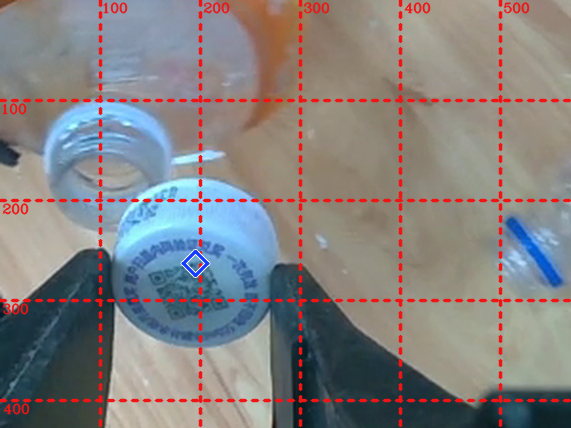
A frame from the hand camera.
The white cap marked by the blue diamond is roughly 28 mm across.
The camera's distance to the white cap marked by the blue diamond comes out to 137 mm.
